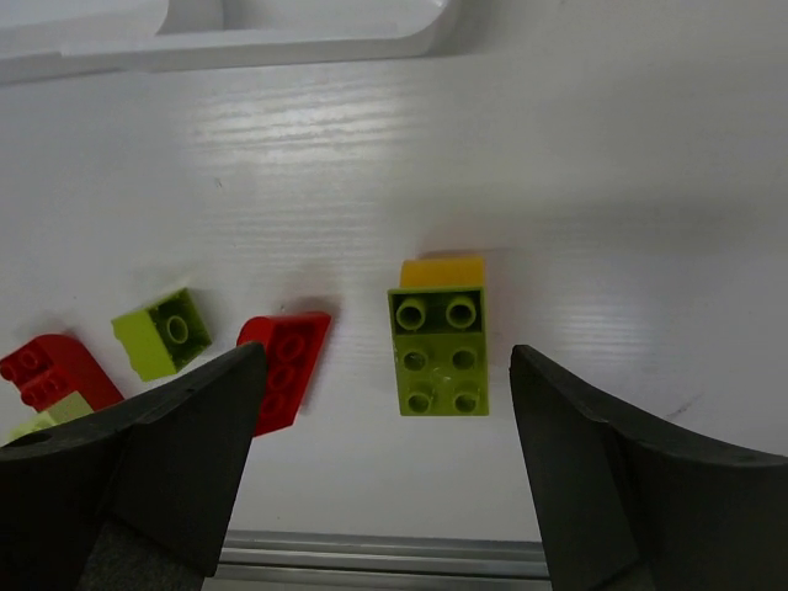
Working right-to-left across the frame, which of the light green lego brick at pixel (163, 335) and the small translucent yellow-orange studded brick at pixel (463, 271) gets handled last, the light green lego brick at pixel (163, 335) or the small translucent yellow-orange studded brick at pixel (463, 271)?
Answer: The light green lego brick
Sweeping across the picture rightward, which of the small translucent yellow-orange studded brick at pixel (463, 271) or the light green lego brick at pixel (163, 335) gets touched first?
Answer: The light green lego brick
